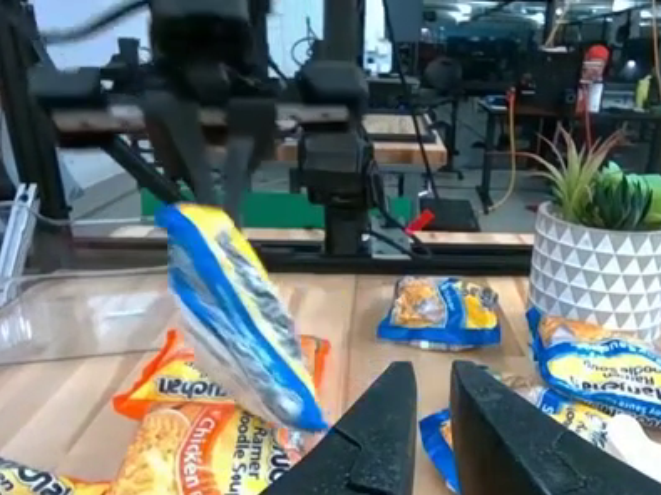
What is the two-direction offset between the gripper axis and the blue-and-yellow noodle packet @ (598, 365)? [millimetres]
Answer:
Shift 152 mm right and 143 mm down.
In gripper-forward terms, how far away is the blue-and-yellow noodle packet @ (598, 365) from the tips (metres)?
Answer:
Approximately 0.286 m.
